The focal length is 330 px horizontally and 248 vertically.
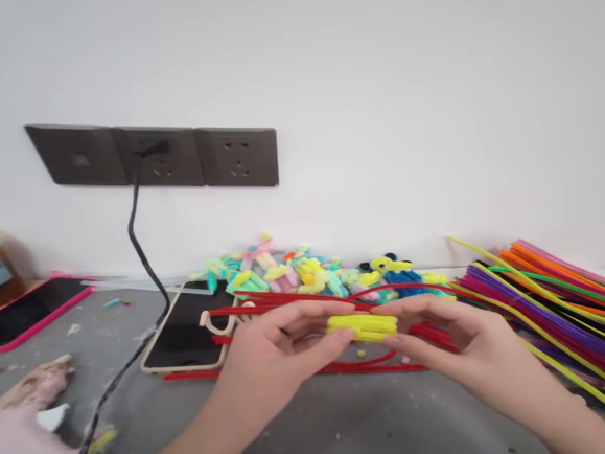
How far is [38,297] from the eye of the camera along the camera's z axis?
49.2 cm

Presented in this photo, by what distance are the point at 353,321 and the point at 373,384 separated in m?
0.123

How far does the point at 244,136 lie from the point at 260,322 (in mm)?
249

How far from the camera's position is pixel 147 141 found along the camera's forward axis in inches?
13.67

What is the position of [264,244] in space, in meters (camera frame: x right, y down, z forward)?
(-0.050, 0.032, 0.435)

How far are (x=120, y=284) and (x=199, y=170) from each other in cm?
25.1

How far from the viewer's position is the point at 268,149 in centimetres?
36.0

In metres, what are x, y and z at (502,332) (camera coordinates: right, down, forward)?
(0.132, 0.093, 0.208)

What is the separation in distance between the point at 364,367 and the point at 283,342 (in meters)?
0.114

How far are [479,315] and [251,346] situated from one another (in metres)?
0.159

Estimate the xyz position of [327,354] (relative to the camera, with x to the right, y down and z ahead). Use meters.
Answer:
(0.017, 0.112, 0.213)

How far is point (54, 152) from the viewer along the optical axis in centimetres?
35.5

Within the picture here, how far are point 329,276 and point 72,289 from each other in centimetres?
42.3

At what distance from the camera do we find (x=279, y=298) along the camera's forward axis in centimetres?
39.9

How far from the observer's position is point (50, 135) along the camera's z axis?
344 millimetres

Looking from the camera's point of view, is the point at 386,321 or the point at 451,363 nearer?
the point at 451,363

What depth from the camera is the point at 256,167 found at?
1.215 ft

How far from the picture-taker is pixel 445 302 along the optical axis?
0.754 feet

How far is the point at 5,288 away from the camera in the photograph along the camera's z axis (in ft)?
1.481
